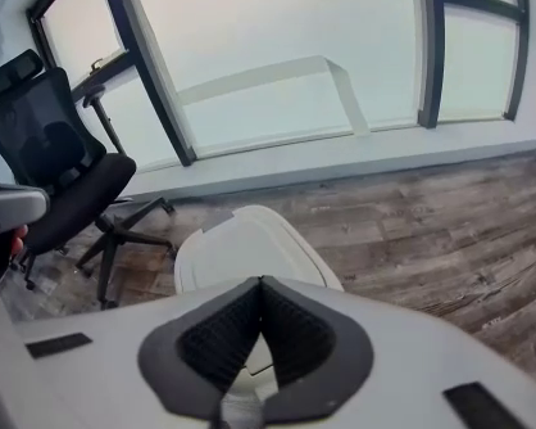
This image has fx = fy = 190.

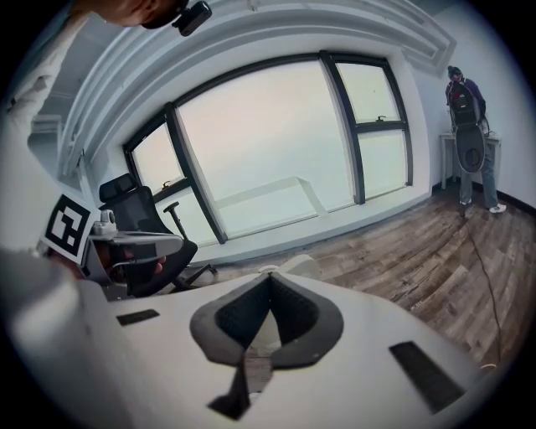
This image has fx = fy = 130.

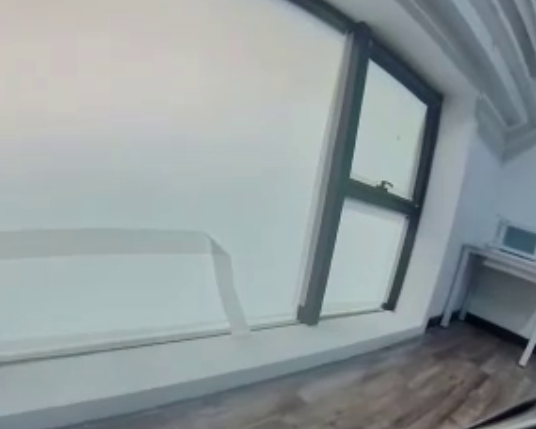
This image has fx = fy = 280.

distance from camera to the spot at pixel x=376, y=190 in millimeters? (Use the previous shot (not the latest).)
Its depth is about 1269 mm.
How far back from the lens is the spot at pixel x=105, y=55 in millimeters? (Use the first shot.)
Close to 769 mm.
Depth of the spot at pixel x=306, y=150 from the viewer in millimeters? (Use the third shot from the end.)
I'd say 1086 mm.
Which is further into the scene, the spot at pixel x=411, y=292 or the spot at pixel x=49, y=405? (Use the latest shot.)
The spot at pixel x=411, y=292, I'd say.
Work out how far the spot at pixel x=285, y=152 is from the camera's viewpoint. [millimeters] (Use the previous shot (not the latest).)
The camera is 1176 mm from the spot at pixel x=285, y=152.
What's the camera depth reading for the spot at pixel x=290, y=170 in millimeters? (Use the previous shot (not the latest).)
1239 mm.
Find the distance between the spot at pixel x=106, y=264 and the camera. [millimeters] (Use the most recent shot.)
The spot at pixel x=106, y=264 sits about 1020 mm away.
